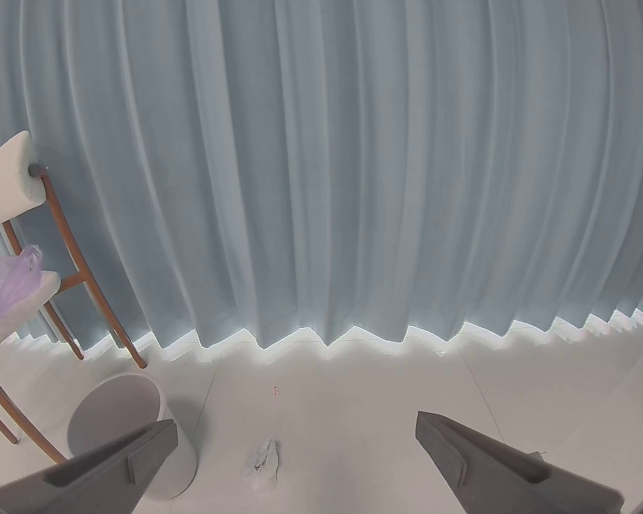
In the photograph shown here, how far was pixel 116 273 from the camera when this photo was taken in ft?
2.609

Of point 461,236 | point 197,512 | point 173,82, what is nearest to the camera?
point 197,512

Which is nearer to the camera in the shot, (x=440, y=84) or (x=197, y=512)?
(x=197, y=512)

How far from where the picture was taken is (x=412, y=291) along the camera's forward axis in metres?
0.805

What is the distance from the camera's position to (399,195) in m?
0.689

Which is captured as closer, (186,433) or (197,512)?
(197,512)

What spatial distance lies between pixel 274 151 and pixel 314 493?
2.734 feet

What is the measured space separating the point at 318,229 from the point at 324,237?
3.0cm

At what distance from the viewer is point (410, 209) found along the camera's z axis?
68.2 cm

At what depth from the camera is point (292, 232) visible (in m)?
0.793

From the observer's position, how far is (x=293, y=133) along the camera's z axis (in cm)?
64.5

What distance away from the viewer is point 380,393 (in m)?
0.728

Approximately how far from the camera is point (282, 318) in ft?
2.904

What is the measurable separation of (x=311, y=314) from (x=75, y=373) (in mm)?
1044

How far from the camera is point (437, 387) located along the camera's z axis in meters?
0.736

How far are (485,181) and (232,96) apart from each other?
26.17 inches

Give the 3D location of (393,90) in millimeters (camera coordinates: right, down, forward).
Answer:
(173, -397, 570)

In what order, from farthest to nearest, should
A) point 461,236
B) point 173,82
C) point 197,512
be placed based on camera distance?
point 461,236, point 173,82, point 197,512

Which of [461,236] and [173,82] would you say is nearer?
[173,82]

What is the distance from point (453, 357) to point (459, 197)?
0.559 m

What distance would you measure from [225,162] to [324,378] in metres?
0.690

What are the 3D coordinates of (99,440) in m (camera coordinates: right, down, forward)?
(-0.506, 0.402, 0.374)

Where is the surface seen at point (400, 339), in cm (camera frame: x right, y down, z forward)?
(29.6, 29.4, 91.2)
